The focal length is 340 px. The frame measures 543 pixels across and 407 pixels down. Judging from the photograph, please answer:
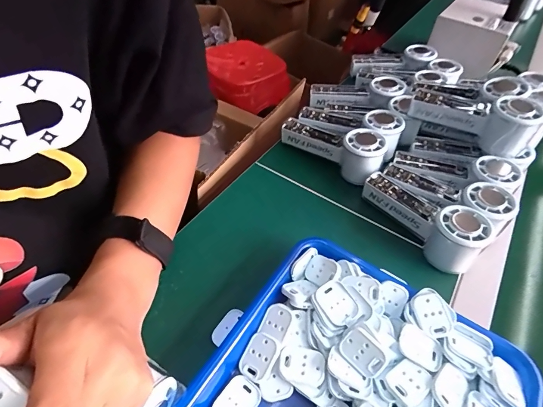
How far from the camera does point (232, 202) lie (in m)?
0.462

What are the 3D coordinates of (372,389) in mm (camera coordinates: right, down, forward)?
(85, 156, 289)

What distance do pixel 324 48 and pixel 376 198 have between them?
162.3cm

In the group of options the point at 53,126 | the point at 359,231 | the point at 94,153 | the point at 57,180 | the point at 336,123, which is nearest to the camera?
the point at 53,126

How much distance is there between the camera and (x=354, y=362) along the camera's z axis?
299 mm

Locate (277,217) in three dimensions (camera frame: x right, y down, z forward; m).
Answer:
(0.009, 0.018, 0.459)

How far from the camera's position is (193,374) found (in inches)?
12.17

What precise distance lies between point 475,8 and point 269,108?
0.768 m

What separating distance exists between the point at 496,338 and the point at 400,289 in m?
0.094

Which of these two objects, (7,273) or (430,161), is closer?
(7,273)

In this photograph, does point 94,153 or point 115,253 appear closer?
point 115,253

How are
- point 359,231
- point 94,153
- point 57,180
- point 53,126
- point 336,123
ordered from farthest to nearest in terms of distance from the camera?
point 336,123
point 359,231
point 94,153
point 57,180
point 53,126

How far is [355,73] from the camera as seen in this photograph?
64.8cm

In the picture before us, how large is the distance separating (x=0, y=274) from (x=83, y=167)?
0.316 feet

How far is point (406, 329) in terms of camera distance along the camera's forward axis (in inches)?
12.64

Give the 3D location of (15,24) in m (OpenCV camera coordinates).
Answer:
(-0.134, -0.094, 0.181)

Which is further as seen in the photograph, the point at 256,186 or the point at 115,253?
the point at 256,186

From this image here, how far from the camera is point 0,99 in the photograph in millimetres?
198

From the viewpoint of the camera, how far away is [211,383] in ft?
0.998

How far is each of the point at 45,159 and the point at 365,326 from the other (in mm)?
289

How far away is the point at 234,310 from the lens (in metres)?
0.348

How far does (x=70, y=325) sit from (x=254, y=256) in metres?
0.245

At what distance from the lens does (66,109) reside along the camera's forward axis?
23.1 cm
